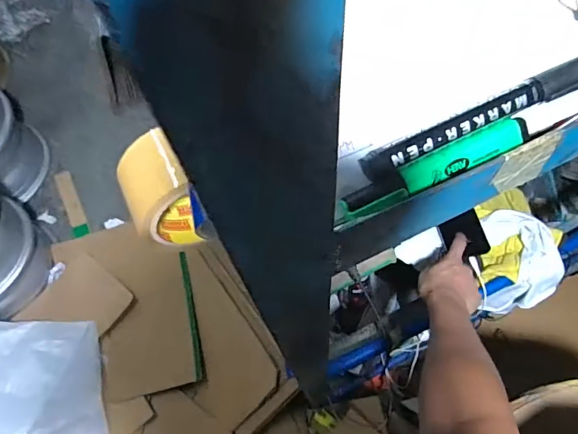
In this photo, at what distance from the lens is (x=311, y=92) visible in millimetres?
105

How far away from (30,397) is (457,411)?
1287 millimetres

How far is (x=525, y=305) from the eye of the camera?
29.73 inches

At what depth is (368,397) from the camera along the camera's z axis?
1.221m

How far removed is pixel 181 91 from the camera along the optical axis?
0.090m

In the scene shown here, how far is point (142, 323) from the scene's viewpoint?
139.1 centimetres

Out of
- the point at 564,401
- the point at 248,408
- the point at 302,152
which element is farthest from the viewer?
the point at 248,408

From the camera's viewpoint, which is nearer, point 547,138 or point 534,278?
point 547,138

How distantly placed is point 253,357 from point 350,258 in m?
1.150

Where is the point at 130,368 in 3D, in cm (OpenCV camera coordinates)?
(-45.0, 43.8, 135.4)

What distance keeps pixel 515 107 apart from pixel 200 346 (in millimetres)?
1273

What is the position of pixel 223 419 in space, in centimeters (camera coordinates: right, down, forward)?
(-17.8, 57.1, 128.1)

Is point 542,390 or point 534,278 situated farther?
point 534,278

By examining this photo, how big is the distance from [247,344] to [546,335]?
1237 mm

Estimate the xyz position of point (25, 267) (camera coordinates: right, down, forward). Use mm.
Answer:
(-784, 151, 1444)

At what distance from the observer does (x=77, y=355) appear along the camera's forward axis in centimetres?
137.7

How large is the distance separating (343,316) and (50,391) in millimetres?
836

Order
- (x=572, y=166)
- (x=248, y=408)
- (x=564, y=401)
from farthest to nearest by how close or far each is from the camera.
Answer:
1. (x=572, y=166)
2. (x=248, y=408)
3. (x=564, y=401)

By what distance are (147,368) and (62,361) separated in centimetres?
24.1

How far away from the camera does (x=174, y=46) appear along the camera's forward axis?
81 mm

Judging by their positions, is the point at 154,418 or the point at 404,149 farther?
the point at 154,418

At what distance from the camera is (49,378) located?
134.1 centimetres

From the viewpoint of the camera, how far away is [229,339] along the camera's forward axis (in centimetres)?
133.4
